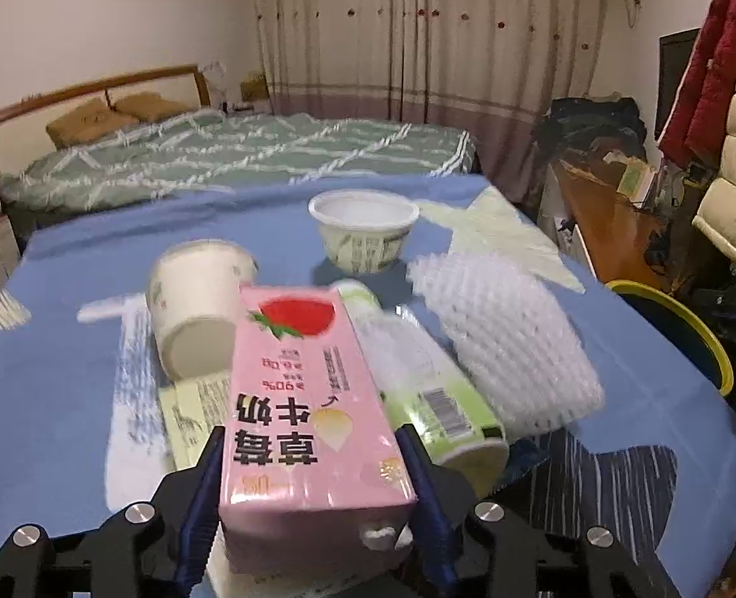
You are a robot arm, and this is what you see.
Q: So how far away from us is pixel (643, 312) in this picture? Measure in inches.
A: Around 19.7 inches
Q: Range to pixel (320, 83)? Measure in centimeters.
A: Around 298.2 centimeters
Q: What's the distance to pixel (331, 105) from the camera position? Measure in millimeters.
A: Around 3056 millimeters
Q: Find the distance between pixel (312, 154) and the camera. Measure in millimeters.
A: Around 1468 millimeters
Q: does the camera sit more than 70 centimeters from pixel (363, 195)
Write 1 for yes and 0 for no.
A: 0
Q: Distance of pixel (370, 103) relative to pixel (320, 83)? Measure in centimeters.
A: Around 46.8 centimeters
